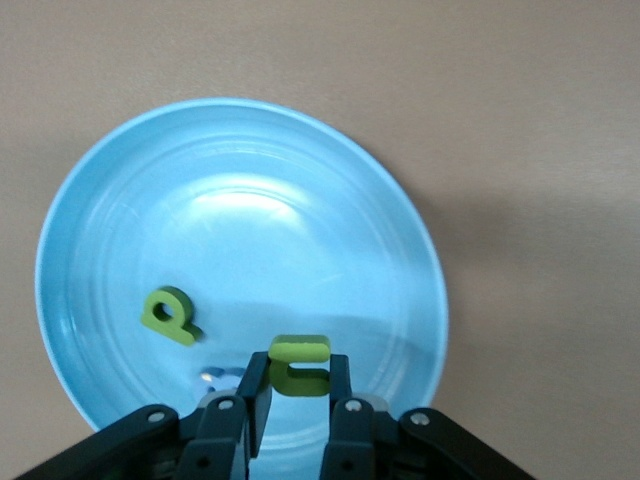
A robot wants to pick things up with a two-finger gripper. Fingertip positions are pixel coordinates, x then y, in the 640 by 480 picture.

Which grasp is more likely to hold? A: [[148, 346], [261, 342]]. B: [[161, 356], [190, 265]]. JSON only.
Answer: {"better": "B", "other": "slips"}

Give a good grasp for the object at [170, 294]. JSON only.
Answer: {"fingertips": [[164, 350], [189, 274]]}

